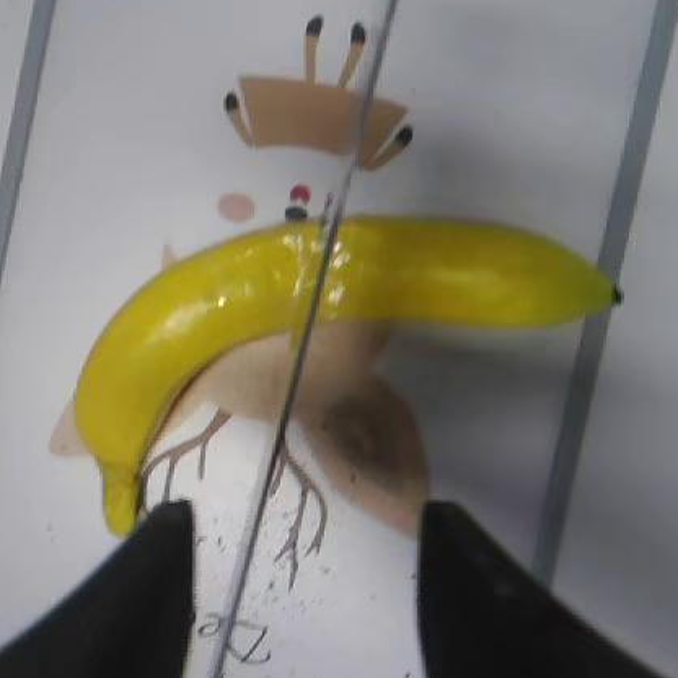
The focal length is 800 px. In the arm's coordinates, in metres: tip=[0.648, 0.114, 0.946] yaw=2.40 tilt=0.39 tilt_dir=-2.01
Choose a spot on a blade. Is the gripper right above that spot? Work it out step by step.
Blade: at (281, 413)
Spot straight below the gripper: (354, 447)
Offset right in the image ≈ -0.026 m
Offset up in the image ≈ 0.011 m
Image right, in the arm's axes = (cos(yaw), sin(yaw)) = (cos(2.40), sin(2.40)) = (-0.737, 0.675)
Image up, in the arm's axes = (-sin(yaw), cos(yaw)) = (-0.675, -0.737)
Move = offset right · image right + offset up · image up = -0.026 · (-0.737, 0.675) + 0.011 · (-0.675, -0.737) = (0.012, -0.026) m
New position = tip + move = (0.648, 0.114) + (0.012, -0.026) = (0.660, 0.088) m
Length of the move = √(0.012² + (-0.026)²) = 0.029 m
Lined up (within 0.02 m)? 0.029 ≥ 0.02, so no
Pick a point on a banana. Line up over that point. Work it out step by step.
Banana: at (450, 277)
Spot straight below the gripper: (354, 447)
Offset right in the image ≈ 0.031 m
Offset up in the image ≈ 0.057 m
Image right, in the arm's axes = (cos(yaw), sin(yaw)) = (cos(2.40), sin(2.40)) = (-0.737, 0.675)
Image up, in the arm's axes = (-sin(yaw), cos(yaw)) = (-0.675, -0.737)
Move = offset right · image right + offset up · image up = 0.031 · (-0.737, 0.675) + 0.057 · (-0.675, -0.737) = (-0.061, -0.021) m
New position = tip + move = (0.648, 0.114) + (-0.061, -0.021) = (0.587, 0.093) m
Length of the move = √((-0.061)² + (-0.021)²) = 0.065 m
Lined up before moving (within 0.02 m)? 0.065 ≥ 0.02, so no
